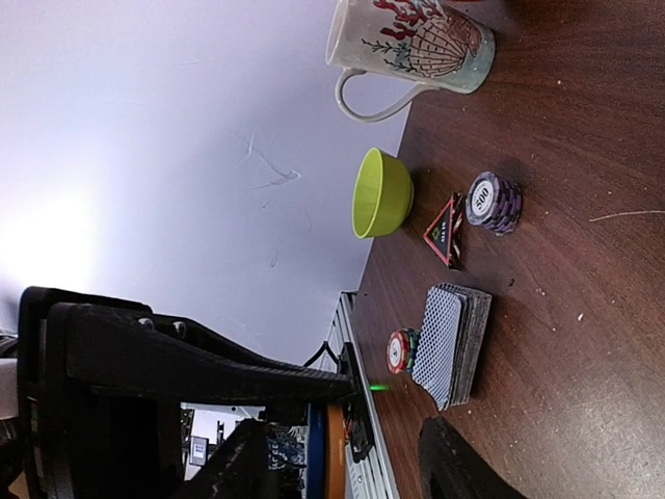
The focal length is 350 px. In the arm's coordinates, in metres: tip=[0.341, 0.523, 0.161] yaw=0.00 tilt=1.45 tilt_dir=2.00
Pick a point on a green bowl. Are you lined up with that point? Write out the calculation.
Green bowl: pixel (384, 186)
Going straight down, the gripper lands at: (343, 436)
Offset right in the image ≈ -0.118 m, after correcting for the viewing angle (in raw pixels, the point is right of the landing spot)
Offset up in the image ≈ 0.276 m
Image right, in the arm's axes = (cos(yaw), sin(yaw)) = (cos(0.00), sin(0.00)) = (1.000, 0.000)
Image up, in the arm's axes = (-sin(yaw), cos(yaw)) = (0.000, 1.000)
Move = offset right × image right + offset up × image up = -0.118 × (1.000, 0.000) + 0.276 × (0.000, 1.000) = (-0.118, 0.276) m
Target = tip + move = (0.341, 0.523) + (-0.118, 0.276) = (0.223, 0.799) m
Length of the move = √((-0.118)² + 0.276²) = 0.300 m
Lined up (within 0.02 m)? 0.300 ≥ 0.02, so no
